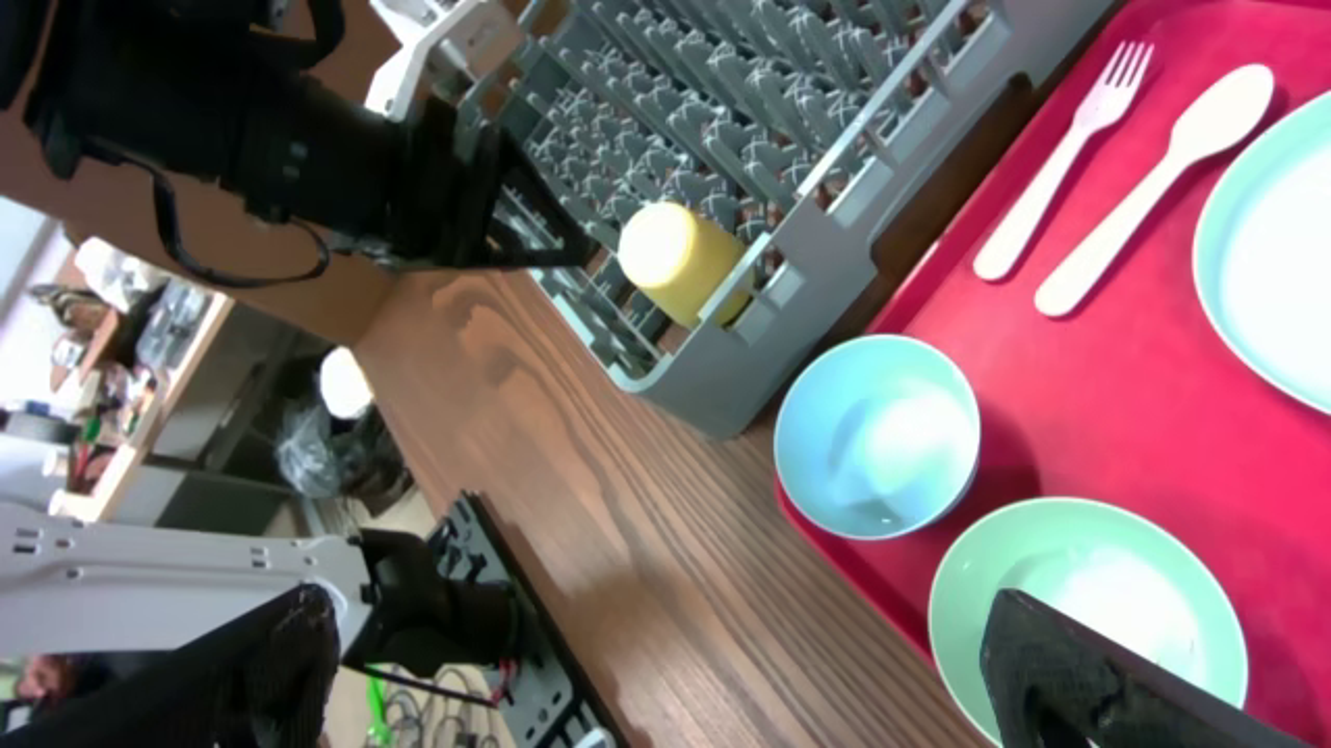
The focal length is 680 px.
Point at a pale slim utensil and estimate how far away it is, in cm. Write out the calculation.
Pixel: (1111, 94)
Edges: (986, 278), (1145, 44)
Span in the image = √((1145 - 986)² + (278 - 44)²) = 283 px
True span ≈ 16.5 cm
Depth = focal length · true span / span in the image = 680 · 16.5 / 283 = 39.6 cm
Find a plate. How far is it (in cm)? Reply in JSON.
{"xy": [1074, 551], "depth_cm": 33.3}
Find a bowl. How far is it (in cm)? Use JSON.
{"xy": [880, 412], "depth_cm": 42.5}
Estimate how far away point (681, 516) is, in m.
0.50
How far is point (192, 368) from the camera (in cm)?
169.3
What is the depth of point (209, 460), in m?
2.29
